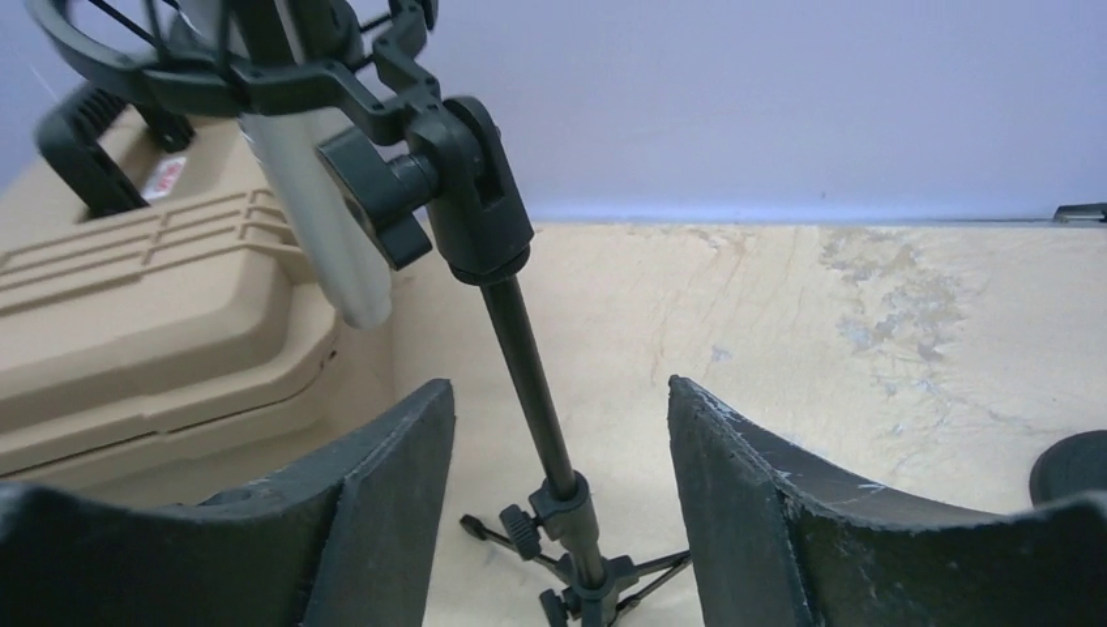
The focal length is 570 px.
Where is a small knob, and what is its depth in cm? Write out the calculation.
Pixel: (520, 528)
Endpoints: (508, 506), (537, 556)
Span in pixels = √((537 - 508)² + (556 - 506)²) = 58 px
Actual span ≈ 2.2 cm
Depth = focal length × actual span / span in pixels = 570 × 2.2 / 58 = 21.6 cm
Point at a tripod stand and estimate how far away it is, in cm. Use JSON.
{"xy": [393, 182], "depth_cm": 10.9}
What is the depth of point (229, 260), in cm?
26.5
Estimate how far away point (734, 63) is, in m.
0.50
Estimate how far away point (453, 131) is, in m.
0.11
